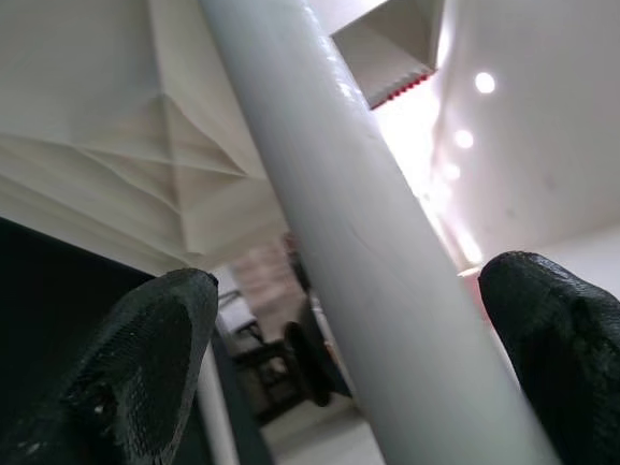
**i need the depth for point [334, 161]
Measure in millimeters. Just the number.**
83

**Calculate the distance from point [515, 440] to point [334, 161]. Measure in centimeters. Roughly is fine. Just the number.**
6

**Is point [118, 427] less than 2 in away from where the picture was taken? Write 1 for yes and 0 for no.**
0

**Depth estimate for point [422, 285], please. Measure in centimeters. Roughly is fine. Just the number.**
8

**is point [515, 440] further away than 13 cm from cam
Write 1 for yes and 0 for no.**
0

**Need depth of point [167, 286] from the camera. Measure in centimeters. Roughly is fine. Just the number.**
8

